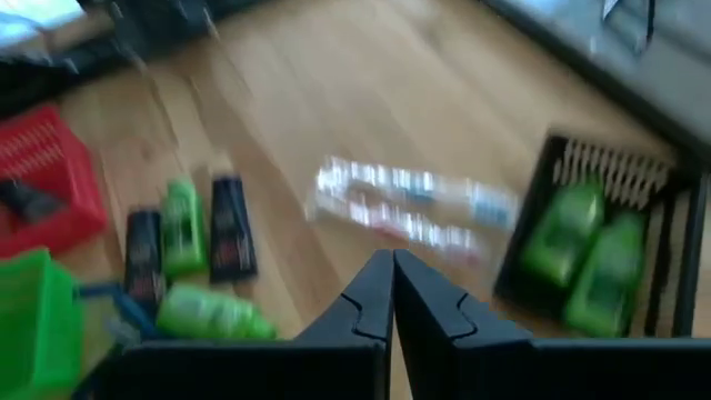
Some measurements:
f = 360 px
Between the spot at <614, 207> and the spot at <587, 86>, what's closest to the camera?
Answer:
the spot at <614, 207>
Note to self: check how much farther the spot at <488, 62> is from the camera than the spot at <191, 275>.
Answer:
8.4 centimeters
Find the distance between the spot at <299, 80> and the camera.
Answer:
43.2 centimeters
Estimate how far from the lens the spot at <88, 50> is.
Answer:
47.9 centimeters
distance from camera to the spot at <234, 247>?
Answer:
32.4 centimeters
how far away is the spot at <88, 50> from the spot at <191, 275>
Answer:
37.7 centimeters
